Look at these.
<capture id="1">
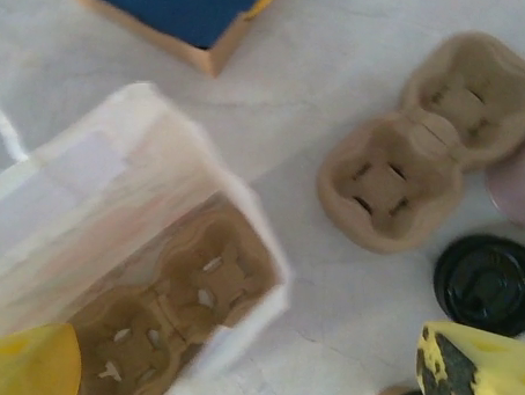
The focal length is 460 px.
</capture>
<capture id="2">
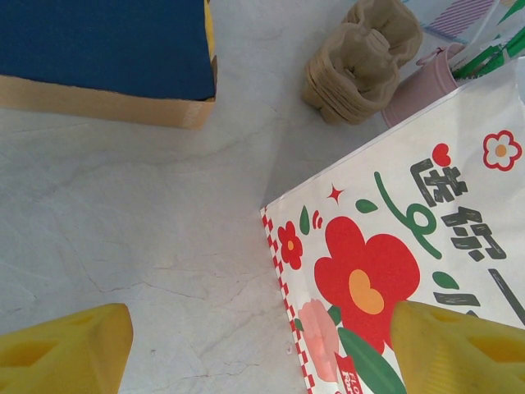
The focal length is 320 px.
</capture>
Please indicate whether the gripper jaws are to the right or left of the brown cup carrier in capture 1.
left
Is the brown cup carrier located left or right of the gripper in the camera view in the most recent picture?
right
